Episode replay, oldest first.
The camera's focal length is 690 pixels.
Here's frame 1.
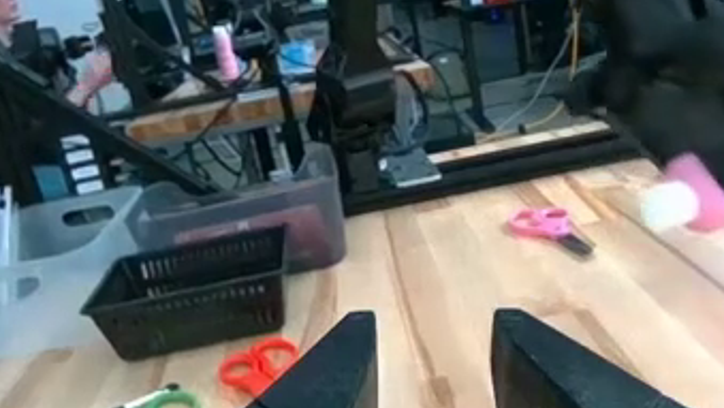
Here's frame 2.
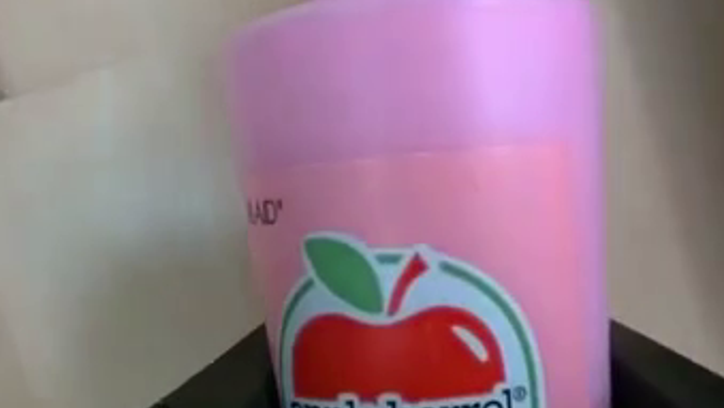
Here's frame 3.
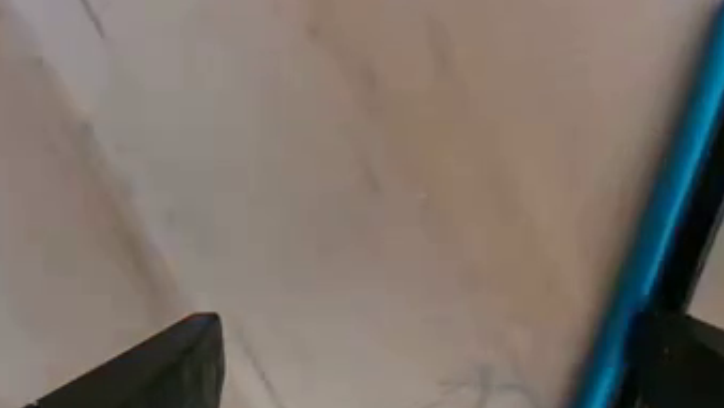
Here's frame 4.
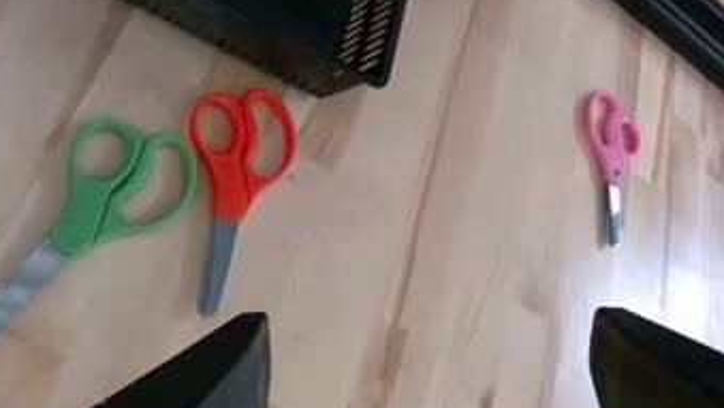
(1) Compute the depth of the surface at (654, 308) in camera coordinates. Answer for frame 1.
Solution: The camera sees the surface at (654, 308) at a depth of 18.0in.
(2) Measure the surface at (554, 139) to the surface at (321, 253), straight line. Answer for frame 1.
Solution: The Euclidean distance from the surface at (554, 139) to the surface at (321, 253) measures 13.7in.
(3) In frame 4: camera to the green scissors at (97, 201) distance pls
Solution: Along the camera's viewing axis, the green scissors at (97, 201) are 12.1in out.
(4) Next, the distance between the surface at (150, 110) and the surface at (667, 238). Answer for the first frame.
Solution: Going straight from the surface at (150, 110) to the surface at (667, 238) covers 61.1in.
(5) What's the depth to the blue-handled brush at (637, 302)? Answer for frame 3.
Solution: The distance from the camera to the blue-handled brush at (637, 302) comes out to 4.3in.
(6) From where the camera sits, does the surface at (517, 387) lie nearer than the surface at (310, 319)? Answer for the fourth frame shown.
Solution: No
